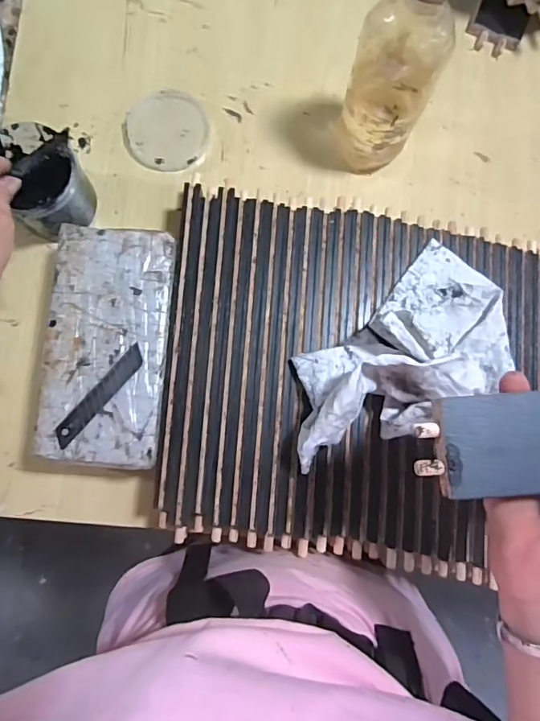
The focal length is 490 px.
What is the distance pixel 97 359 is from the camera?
1.353 feet

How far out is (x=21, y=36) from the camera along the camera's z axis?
0.515m

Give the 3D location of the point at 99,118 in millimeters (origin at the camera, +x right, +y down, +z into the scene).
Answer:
(-177, -250, 510)

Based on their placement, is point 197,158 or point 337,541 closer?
point 337,541

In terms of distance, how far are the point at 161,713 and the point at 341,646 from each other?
134 millimetres

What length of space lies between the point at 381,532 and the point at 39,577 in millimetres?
1161

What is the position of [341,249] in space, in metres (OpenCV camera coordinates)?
(0.065, -0.100, 0.447)

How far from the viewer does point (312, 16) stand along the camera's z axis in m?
0.527

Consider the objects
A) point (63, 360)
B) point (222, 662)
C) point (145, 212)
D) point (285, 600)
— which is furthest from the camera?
point (145, 212)

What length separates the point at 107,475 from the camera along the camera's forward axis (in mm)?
462

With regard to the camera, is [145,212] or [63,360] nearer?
[63,360]

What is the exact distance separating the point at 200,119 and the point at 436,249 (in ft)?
0.904

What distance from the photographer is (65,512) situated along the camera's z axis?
1.510 ft

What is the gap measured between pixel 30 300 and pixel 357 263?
12.45 inches

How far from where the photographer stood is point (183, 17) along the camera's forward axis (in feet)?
1.728

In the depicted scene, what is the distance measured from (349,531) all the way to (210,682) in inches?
7.92

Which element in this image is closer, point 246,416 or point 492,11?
point 246,416

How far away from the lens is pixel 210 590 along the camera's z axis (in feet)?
1.267

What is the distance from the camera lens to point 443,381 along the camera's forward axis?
0.366 metres

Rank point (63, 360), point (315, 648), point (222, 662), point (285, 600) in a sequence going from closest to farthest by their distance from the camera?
point (222, 662) → point (315, 648) → point (285, 600) → point (63, 360)

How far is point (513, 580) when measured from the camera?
25.7 cm

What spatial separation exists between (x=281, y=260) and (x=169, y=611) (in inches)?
11.89

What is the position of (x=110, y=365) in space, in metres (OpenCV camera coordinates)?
(-0.134, 0.004, 0.413)
